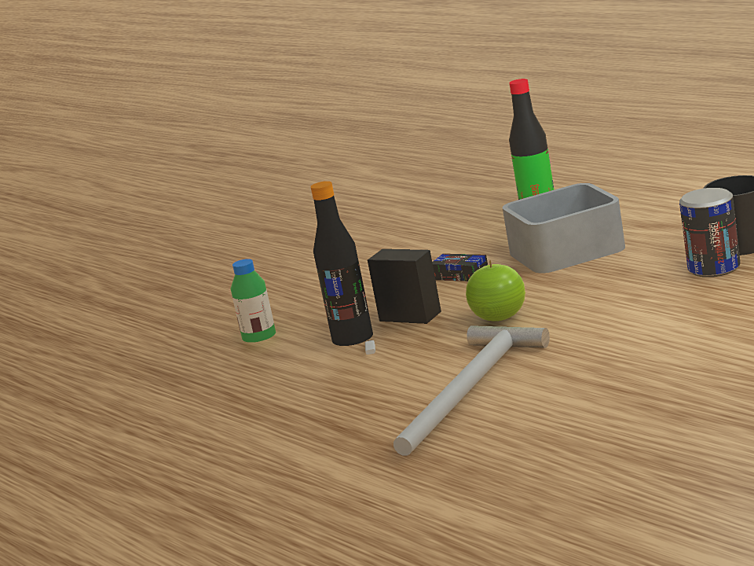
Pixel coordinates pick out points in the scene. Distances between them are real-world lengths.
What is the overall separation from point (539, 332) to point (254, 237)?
83.2 centimetres

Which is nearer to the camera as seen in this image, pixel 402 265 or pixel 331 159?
pixel 402 265

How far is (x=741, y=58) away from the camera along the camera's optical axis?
333.6 centimetres

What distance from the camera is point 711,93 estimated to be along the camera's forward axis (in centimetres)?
313.1

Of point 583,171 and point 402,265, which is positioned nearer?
point 402,265

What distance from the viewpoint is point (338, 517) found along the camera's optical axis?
178.9cm

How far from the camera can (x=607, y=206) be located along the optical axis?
2379mm

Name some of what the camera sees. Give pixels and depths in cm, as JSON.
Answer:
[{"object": "box", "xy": [404, 285], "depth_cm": 227.3}, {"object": "hammer", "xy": [469, 377], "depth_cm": 202.8}]

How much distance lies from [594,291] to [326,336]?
1.278 feet

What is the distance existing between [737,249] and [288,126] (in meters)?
1.476

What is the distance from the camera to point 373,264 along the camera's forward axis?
2.287 metres

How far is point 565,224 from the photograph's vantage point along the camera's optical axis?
2366 mm

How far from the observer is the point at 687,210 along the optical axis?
2.223m

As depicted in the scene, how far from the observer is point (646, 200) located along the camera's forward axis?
8.553 ft

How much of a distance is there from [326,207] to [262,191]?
88.3cm

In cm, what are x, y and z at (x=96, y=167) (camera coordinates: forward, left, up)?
(348.9, 61.3, 25.3)

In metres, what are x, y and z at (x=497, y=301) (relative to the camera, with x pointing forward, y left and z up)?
(2.199, -0.166, -0.025)

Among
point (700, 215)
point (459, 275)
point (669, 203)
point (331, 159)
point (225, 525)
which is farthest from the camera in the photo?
point (331, 159)
